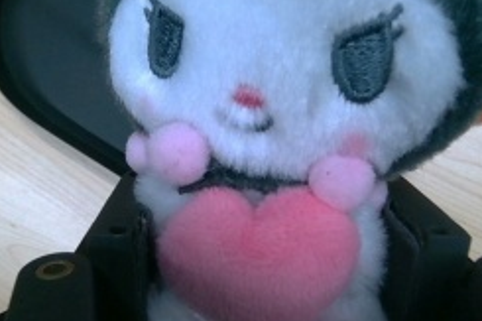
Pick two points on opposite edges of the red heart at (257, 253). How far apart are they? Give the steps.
Physical size: about 2.8 cm
Endpoints: (216, 319), (299, 188)
Size in pixels = sqrt((299 - 216)^2 + (319 - 188)^2) = 155 px
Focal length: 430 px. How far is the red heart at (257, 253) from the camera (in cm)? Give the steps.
Distance = focal length * physical size / size in pixels = 430 * 2.8 / 155 = 7.8 cm
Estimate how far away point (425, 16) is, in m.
0.063
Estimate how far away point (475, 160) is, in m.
0.294
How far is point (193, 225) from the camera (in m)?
0.077
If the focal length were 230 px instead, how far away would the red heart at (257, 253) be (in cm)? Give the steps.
Distance = focal length * physical size / size in pixels = 230 * 2.8 / 155 = 4.2 cm
